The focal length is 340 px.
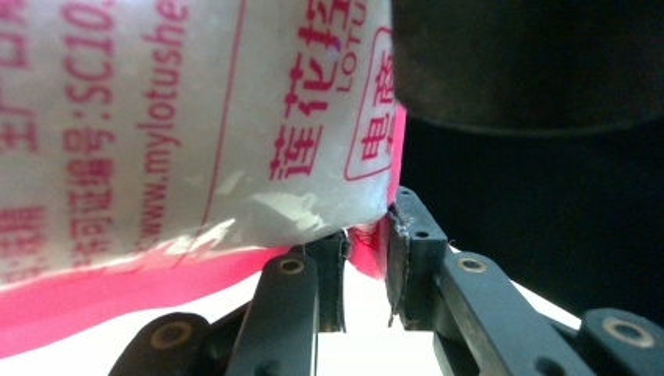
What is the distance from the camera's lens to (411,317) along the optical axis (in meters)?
0.08

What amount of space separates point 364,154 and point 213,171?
0.103 ft

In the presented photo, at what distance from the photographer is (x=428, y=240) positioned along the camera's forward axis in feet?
0.24

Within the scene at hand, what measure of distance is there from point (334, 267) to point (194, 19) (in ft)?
0.19

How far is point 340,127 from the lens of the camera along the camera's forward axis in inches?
2.59

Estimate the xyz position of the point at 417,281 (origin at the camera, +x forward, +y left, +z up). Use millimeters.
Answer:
(77, -19, -21)

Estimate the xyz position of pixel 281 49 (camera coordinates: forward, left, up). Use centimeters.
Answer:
(5.1, 0.8, 2.1)

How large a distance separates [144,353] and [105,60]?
4.3 cm

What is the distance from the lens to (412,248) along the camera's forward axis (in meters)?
0.07

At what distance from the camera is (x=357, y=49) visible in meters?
0.06

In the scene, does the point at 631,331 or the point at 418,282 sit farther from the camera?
the point at 418,282

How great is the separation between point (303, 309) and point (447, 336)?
0.04 metres

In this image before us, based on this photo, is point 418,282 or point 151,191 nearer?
point 151,191

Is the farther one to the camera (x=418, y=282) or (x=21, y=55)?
(x=418, y=282)

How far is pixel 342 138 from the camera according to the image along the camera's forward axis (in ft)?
0.22

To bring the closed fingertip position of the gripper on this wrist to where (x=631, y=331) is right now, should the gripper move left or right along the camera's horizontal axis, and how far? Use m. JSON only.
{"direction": "right", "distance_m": 0.039}

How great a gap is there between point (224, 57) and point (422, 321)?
72mm

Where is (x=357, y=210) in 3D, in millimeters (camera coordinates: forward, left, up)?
(81, -6, -5)

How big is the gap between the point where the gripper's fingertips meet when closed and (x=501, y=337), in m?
0.07

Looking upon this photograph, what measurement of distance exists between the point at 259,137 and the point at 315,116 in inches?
0.43

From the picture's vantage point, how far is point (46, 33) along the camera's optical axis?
0.04 meters

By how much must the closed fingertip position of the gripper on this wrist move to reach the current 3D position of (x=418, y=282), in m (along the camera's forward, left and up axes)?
(-0.036, -0.010, -0.014)

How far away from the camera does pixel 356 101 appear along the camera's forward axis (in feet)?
0.21

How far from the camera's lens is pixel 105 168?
0.153 feet
